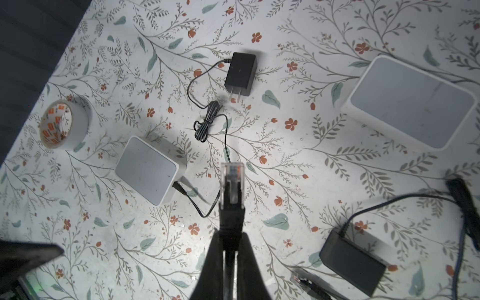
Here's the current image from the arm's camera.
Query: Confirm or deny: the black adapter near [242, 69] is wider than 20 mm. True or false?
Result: true
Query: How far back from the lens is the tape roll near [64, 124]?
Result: Roughly 347 mm from the viewpoint.
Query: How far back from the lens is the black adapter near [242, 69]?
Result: Around 238 mm.
